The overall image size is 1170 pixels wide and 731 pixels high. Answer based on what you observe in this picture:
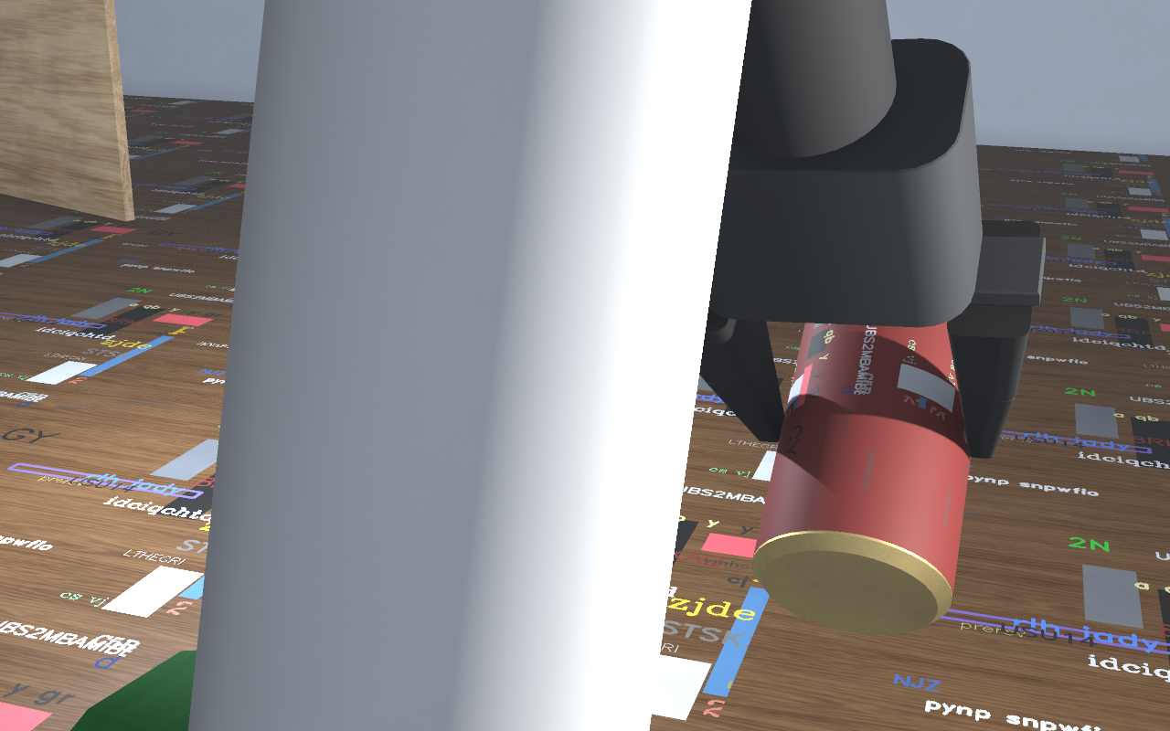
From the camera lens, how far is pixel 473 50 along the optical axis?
0.188 m

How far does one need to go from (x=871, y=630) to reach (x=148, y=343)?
948 millimetres

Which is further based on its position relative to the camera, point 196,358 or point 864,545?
point 196,358

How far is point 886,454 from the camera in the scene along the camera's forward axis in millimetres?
437

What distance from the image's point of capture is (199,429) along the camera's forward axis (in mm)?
1048

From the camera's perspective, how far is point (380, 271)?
0.192m

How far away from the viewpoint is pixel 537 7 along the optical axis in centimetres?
18.8

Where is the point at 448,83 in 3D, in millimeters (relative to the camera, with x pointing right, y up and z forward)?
(-19, 40, 189)

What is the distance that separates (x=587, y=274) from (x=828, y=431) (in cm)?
26.8

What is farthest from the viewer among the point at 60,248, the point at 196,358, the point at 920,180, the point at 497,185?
the point at 60,248

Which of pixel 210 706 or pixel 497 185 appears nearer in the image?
pixel 497 185

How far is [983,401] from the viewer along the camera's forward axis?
1.374 ft

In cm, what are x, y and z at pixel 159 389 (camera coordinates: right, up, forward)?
(-35.8, -2.0, 113.4)

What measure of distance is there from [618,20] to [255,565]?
0.320 feet

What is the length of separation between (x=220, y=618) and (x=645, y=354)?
0.260 ft

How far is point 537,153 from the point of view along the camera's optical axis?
19.0 centimetres

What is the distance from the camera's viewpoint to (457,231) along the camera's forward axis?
0.190 metres
